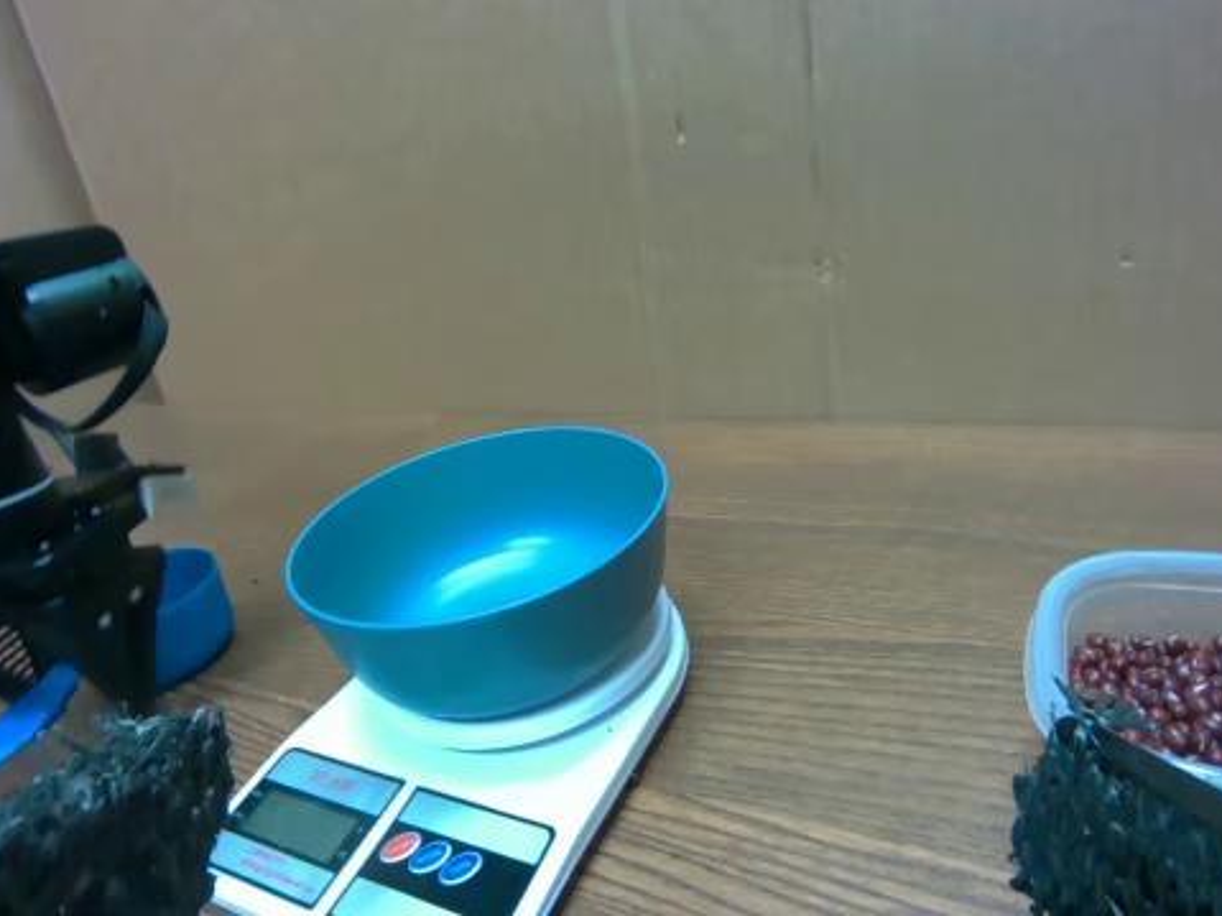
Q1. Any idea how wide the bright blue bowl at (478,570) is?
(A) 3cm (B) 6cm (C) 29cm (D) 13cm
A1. D

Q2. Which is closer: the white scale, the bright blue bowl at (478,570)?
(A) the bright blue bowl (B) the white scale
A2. B

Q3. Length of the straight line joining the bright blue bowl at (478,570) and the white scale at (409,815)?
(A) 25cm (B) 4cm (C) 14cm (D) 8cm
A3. C

